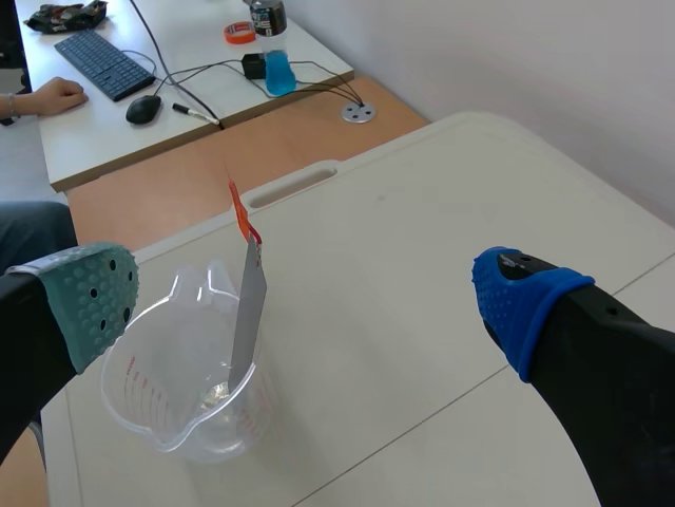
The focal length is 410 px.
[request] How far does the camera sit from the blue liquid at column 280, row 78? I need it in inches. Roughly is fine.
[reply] 36
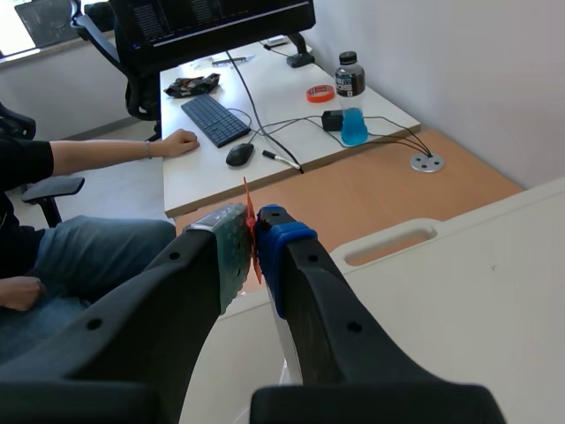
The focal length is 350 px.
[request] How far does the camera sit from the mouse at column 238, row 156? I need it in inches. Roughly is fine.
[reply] 36
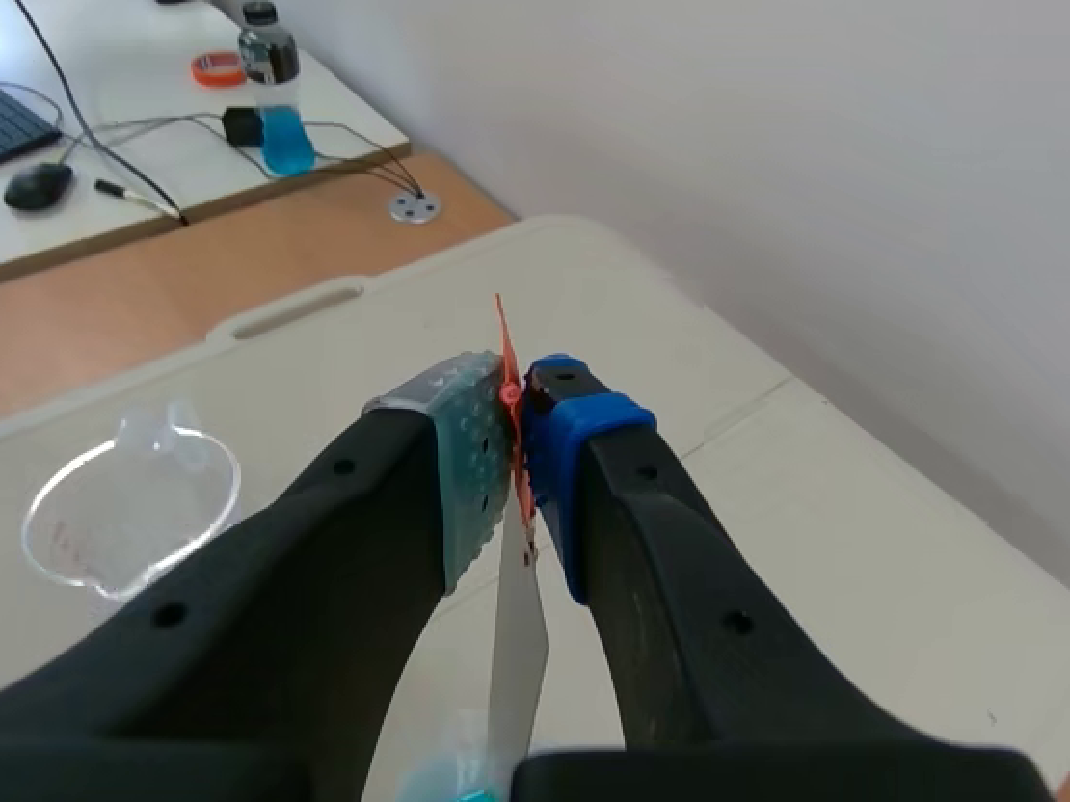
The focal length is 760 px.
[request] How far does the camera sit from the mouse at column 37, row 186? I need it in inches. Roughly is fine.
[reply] 37
